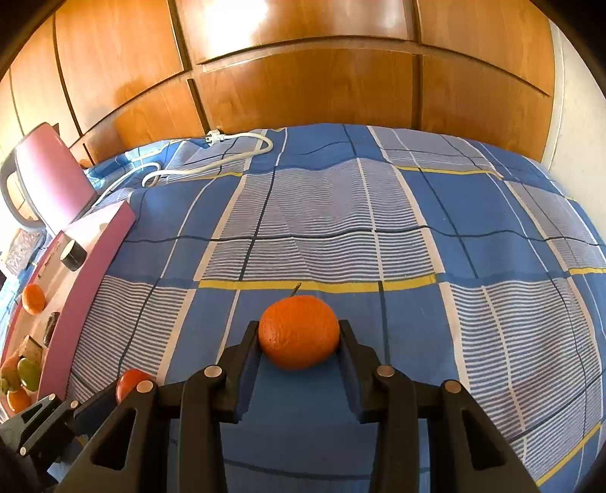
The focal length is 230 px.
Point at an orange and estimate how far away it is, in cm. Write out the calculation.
Location: (299, 327)
Edges: (260, 344), (336, 319)
Size in pixels = √((336 − 260)² + (344 − 319)²) = 80 px
Actual size ≈ 3.6 cm
Distance from the camera = focal length × actual size ÷ size in pixels = 230 × 3.6 ÷ 80 = 10.3 cm
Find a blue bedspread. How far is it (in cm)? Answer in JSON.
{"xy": [459, 262], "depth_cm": 13.2}
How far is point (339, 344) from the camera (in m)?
0.100
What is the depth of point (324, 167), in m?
0.230
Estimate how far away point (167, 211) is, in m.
0.223
